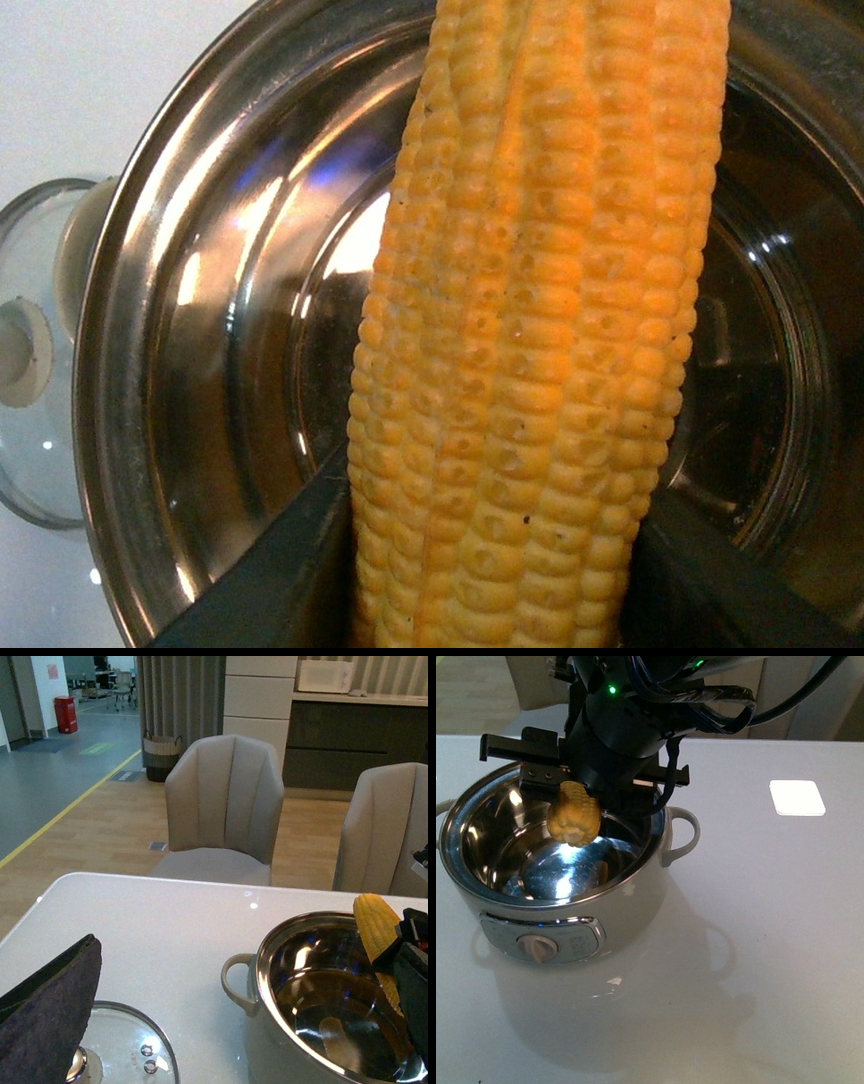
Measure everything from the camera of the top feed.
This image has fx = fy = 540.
Q1. How do I reposition the tool tip sideways and up or down so it's aimed at the corn at (540, 337) in centimetres? No need to be exact. Just the number. Use signs: + is left and up.
A1. (-1, +4)

